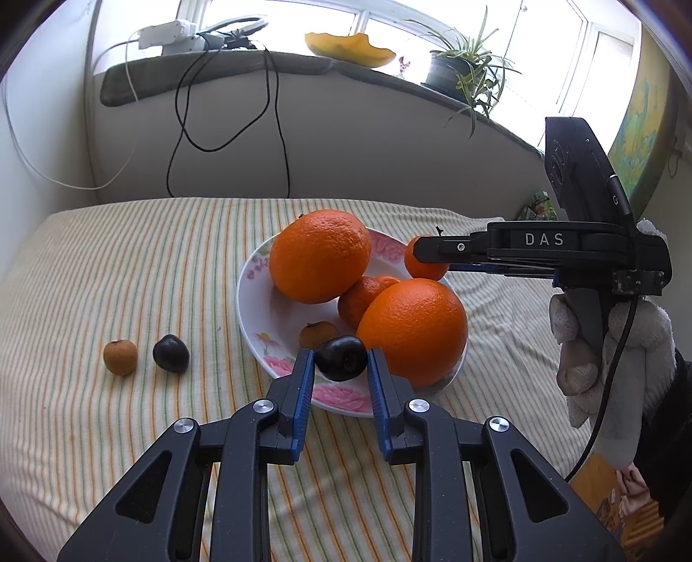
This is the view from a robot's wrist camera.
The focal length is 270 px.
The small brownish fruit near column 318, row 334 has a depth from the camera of 6.7 inches.
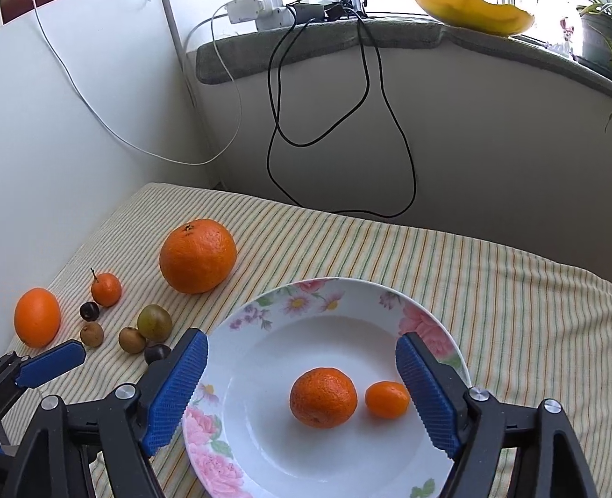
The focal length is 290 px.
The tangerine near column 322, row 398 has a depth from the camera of 5.5 inches.
